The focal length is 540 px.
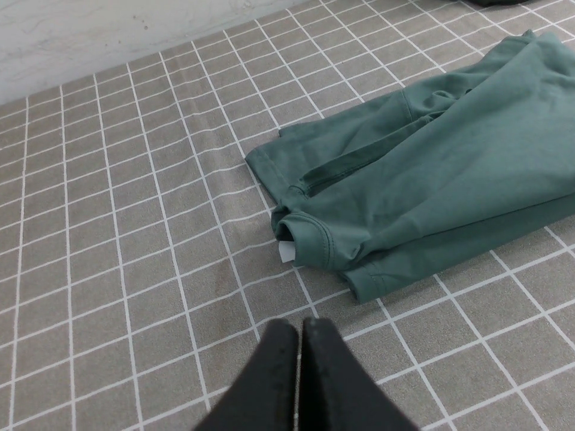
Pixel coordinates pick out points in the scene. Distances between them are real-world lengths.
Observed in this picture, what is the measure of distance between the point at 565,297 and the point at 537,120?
0.511ft

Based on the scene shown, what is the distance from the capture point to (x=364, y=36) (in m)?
0.672

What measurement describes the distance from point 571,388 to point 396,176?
19.6cm

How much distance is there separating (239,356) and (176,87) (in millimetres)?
409

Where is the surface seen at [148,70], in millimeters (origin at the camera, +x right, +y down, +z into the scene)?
(-188, -196, 736)

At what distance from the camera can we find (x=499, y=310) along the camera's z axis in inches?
14.94

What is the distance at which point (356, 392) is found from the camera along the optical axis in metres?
0.084

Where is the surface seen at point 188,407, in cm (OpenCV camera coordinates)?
(-6.9, 13.4, 37.7)

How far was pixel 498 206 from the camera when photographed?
15.39 inches

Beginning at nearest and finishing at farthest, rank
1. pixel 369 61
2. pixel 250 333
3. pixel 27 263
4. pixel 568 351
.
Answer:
pixel 568 351
pixel 250 333
pixel 27 263
pixel 369 61

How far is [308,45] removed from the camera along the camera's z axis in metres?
0.687

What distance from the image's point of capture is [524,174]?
399mm

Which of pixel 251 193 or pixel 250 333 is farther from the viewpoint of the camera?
pixel 251 193

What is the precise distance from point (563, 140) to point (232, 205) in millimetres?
285

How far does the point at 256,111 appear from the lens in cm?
61.2

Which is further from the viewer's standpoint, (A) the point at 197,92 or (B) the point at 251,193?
(A) the point at 197,92

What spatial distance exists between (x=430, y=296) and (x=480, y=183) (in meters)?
0.091

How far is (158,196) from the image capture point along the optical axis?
0.545m

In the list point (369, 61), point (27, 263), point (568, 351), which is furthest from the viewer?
point (369, 61)

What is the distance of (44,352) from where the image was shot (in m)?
0.438

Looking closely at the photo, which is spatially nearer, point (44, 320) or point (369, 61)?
point (44, 320)

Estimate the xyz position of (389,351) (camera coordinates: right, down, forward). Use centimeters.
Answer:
(7.1, 9.5, 37.5)

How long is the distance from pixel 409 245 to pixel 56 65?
0.589 metres
